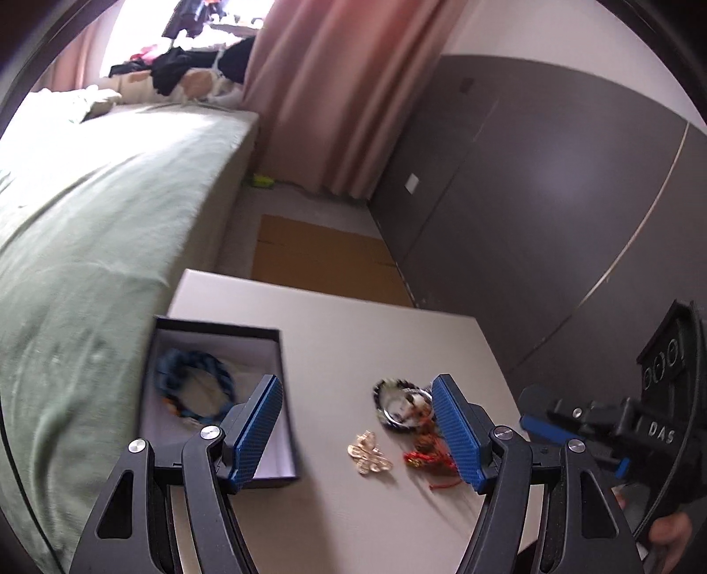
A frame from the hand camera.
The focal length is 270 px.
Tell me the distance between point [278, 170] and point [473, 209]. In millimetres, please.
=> Measured in 3D, the distance from point [278, 170] to point [473, 209] is 1087 mm.
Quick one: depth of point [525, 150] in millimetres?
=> Looking through the camera, point [525, 150] is about 641 mm away.
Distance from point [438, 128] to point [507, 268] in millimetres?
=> The distance separating point [507, 268] and point [438, 128] is roughly 814 mm.
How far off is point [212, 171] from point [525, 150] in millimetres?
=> The vector from point [525, 150] to point [212, 171] has a length of 893 mm.
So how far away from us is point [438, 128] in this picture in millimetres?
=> The distance between the lens and point [438, 128] is 1055 mm.
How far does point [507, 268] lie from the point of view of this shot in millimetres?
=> Seen from the camera, point [507, 268] lies at a depth of 718 mm.
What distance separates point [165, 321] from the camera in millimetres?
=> From where the picture was taken, point [165, 321] is about 162 mm away.
